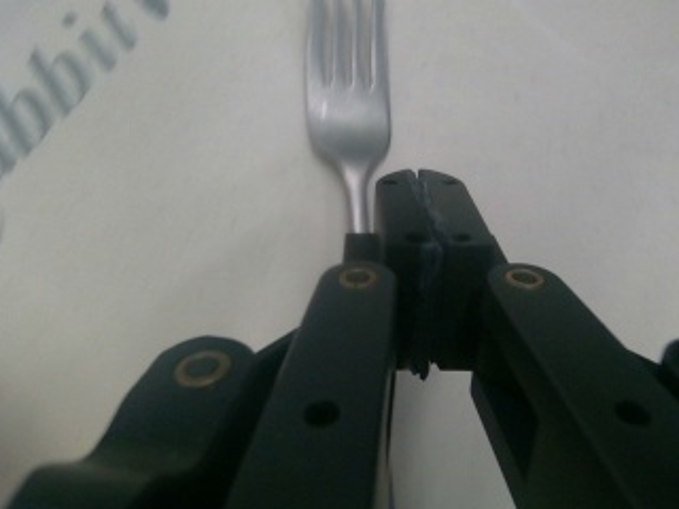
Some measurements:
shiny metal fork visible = yes
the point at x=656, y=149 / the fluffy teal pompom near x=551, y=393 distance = no fluffy teal pompom in this image
